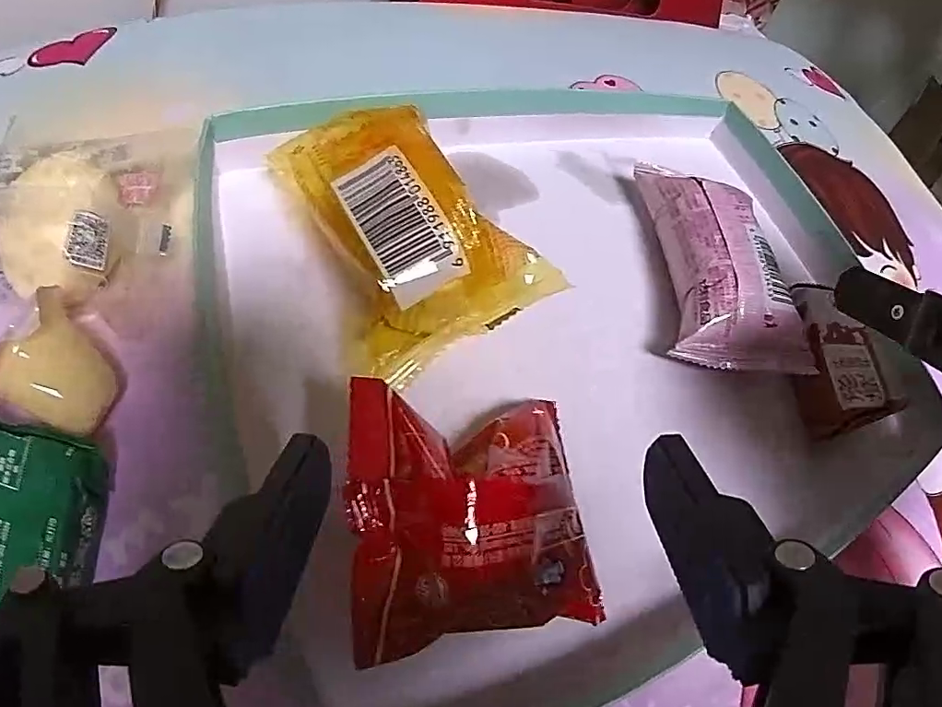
From the camera's view, which of left or right makes the statement 'the pink packet located at (739,315) lies to the ___ of the barcode label located at (385,199)' true?
1: left 2: right
2
Suppose the image were accidentally flipped left-to-right. On which side of centre would the pink packet located at (739,315) then be, left or right?
1: left 2: right
1
